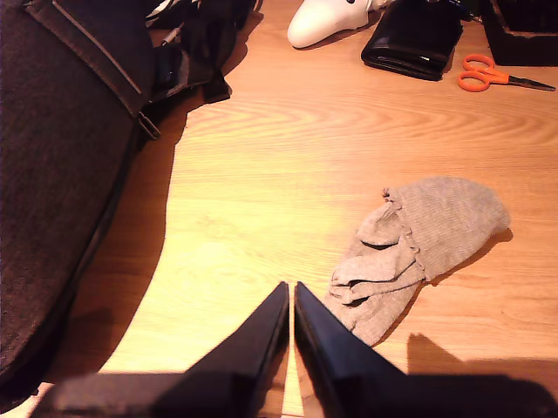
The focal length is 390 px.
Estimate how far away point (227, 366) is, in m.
0.08
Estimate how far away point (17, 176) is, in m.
0.23
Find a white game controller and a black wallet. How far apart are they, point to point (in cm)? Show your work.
White game controller: pixel (318, 17), depth ≈ 45.1 cm
Black wallet: pixel (417, 34), depth ≈ 43.1 cm
Difference across the image ≈ 10.9 cm
Depth difference = 45.1 - 43.1 = 2.0 cm
Straight-line distance = √(difference across the image² + depth difference²) = √(10.9² + 2.0²) = 11.1 cm
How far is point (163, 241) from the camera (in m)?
0.36
